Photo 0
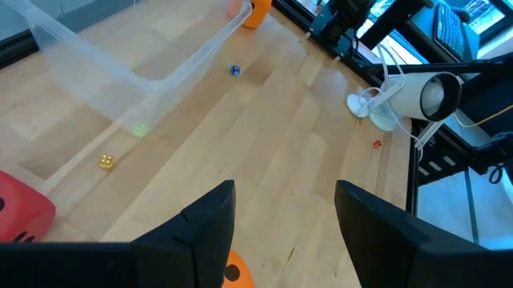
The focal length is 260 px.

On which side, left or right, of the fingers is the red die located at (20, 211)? Easy: left.
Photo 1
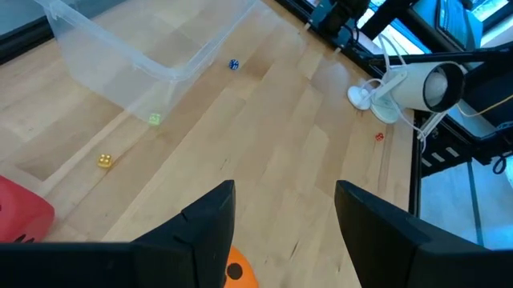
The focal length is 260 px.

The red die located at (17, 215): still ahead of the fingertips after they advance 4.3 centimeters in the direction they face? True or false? True
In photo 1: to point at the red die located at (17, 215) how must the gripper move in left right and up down You'd go 21.8 centimeters to the left and 7.7 centimeters down.
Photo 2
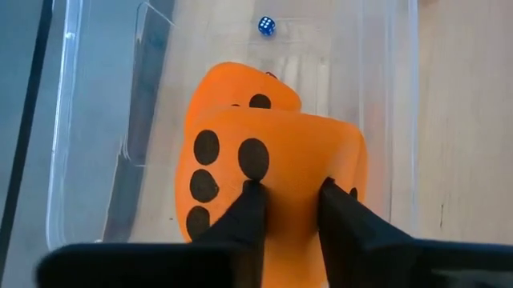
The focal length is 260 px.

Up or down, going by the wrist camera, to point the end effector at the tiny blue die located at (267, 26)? Move up in the image.
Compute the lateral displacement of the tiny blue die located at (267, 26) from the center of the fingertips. For the tiny blue die located at (267, 26): 0.2 centimeters to the left.
